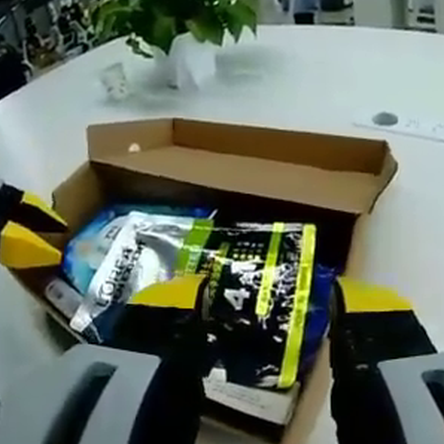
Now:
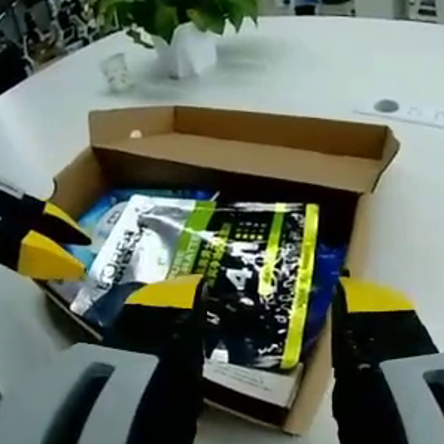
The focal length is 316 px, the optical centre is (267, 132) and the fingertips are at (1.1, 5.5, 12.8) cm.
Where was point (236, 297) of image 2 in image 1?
[234, 316]
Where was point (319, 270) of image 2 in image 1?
[316, 290]
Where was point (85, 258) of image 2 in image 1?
[85, 274]
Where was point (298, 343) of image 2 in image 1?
[295, 363]
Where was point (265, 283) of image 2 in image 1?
[263, 303]
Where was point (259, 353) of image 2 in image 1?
[257, 373]
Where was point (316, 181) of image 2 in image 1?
[314, 201]
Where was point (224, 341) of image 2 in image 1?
[222, 360]
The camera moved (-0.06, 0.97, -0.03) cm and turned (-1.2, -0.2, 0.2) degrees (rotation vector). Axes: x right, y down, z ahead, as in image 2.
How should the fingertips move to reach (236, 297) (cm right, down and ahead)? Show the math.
In image 1: (234, 316)
Lens distortion: too large to triangulate
Depth by eye ≈ 16.6 cm
Right of the camera ≈ -1.8 cm
Down from the camera ≈ 9.6 cm
Offset = (right, down, depth) − fingertips = (-1.8, 9.6, 16.6) − (1.1, 5.5, 12.8) = (-2.9, 4.1, 3.8) cm
If I closed now, would that point be between the fingertips? no
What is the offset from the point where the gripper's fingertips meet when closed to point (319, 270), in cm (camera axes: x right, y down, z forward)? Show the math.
In image 1: (316, 290)
Lens distortion: too large to triangulate
Depth by eye ≈ 18.3 cm
Right of the camera ≈ 3.3 cm
Down from the camera ≈ 8.6 cm
Offset = (right, down, depth) − fingertips = (3.3, 8.6, 18.3) − (1.1, 5.5, 12.8) = (2.2, 3.1, 5.5) cm
If I closed now, would that point be between the fingertips? no
